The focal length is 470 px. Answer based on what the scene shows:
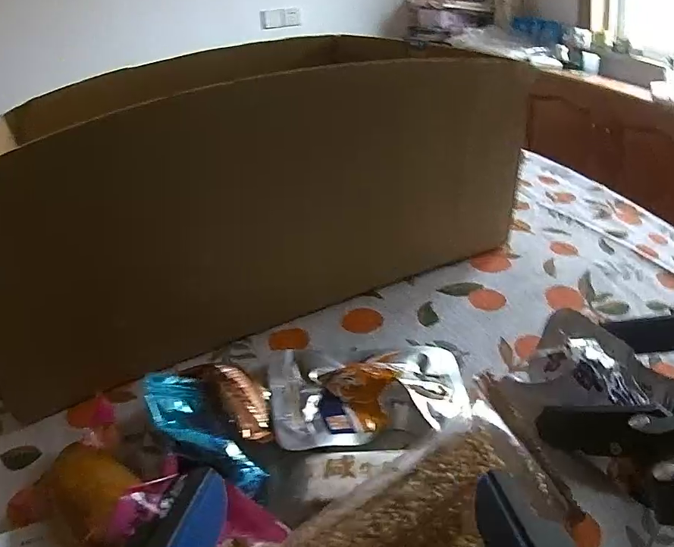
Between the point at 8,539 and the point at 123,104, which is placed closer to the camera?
the point at 8,539

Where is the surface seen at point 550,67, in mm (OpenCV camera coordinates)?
(765, -795, 1476)

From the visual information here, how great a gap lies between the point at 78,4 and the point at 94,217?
188.7cm

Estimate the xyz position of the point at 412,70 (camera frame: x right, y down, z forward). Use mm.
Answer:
(33, -94, 196)

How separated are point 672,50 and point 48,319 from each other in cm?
205.3

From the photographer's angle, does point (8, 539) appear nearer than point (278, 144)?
Yes

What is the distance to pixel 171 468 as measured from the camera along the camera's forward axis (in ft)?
0.429

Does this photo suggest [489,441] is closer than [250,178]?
Yes

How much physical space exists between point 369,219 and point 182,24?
6.132 ft

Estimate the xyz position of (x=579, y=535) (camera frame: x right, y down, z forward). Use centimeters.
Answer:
(8.6, 8.8, 12.7)

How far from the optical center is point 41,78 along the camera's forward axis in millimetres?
1469

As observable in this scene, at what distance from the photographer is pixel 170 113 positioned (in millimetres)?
156

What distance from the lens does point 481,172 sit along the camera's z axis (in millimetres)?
250

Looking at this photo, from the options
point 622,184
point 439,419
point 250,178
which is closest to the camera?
point 439,419

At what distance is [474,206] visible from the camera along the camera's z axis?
0.856ft

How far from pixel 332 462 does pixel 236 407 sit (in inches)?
1.64

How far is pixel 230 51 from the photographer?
363 mm

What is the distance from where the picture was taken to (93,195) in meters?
0.155

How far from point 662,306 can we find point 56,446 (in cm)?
33.9

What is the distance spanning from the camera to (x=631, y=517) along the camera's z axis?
12.9 centimetres

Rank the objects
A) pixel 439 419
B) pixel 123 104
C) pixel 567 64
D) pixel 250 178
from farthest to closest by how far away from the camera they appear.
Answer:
pixel 567 64, pixel 123 104, pixel 250 178, pixel 439 419

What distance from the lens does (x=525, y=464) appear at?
12.6 centimetres

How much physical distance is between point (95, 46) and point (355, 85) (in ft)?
6.106
